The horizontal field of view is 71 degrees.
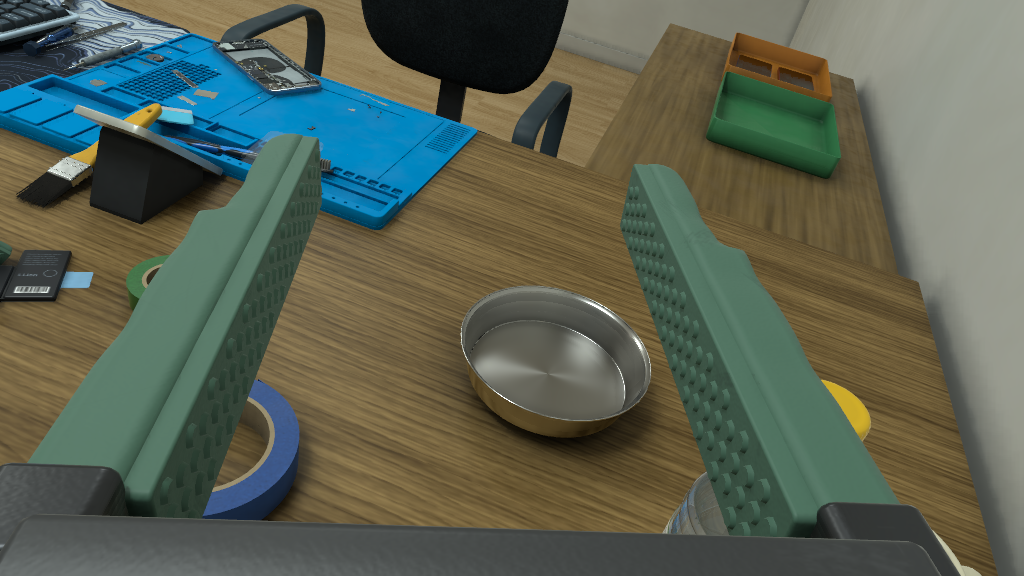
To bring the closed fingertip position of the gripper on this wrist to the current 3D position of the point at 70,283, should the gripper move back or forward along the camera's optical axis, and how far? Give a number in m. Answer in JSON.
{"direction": "forward", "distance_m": 0.388}

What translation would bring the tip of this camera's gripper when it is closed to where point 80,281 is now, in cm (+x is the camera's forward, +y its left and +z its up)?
(39.2, 32.9, -1.9)

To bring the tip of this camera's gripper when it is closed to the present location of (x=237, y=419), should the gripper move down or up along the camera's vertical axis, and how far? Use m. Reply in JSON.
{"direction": "down", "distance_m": 0.044}

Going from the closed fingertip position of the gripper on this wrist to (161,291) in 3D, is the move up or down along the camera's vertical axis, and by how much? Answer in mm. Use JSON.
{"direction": "down", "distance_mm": 25}

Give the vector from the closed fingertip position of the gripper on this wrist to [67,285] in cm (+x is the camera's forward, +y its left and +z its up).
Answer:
(38.6, 33.5, -2.2)

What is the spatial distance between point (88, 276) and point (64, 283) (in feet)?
0.06

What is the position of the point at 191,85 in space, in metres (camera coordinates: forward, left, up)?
(0.845, 0.379, 0.239)

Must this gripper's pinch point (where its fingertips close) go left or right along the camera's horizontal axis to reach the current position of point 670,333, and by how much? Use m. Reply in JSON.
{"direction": "right", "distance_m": 0.037}

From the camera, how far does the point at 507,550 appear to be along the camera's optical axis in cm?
6.2

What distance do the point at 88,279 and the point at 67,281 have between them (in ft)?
0.05

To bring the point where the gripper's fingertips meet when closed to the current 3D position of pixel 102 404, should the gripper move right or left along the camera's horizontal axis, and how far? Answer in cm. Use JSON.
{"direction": "left", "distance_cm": 4.0}

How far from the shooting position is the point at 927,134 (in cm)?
105.6

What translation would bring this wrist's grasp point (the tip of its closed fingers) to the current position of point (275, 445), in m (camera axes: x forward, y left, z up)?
(0.279, 0.139, -0.122)

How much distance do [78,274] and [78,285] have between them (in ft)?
0.05

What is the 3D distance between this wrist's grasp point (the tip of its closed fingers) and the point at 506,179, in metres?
0.67

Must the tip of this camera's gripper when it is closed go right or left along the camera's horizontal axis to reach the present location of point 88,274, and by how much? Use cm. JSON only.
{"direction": "left", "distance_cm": 32.7}

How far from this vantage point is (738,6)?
3252mm

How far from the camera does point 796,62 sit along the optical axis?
1.54 meters

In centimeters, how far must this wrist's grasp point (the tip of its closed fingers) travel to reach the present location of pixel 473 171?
67.5

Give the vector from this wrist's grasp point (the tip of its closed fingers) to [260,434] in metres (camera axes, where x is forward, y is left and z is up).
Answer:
(0.312, 0.160, -0.122)
